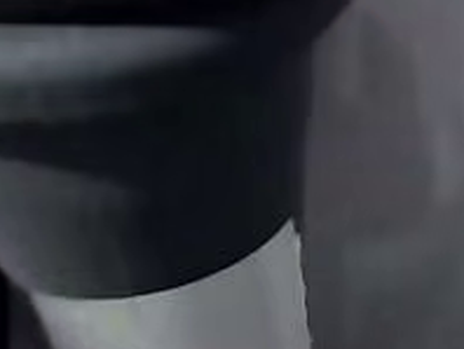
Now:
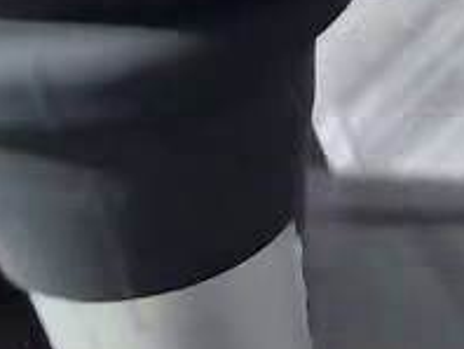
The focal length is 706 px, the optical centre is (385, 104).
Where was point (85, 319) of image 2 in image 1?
on the gripper
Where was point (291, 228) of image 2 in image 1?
on the gripper
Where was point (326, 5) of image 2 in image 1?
on the gripper
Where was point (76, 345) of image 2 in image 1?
on the gripper
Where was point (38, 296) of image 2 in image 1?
on the gripper
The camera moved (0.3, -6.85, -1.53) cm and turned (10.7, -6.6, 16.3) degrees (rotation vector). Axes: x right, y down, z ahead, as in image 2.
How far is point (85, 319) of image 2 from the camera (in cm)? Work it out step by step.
In image 1: it moves with the camera, so can't triangulate
Depth ≈ 6.7 cm
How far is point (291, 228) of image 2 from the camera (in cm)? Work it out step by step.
In image 1: it moves with the camera, so can't triangulate
Depth ≈ 7.4 cm
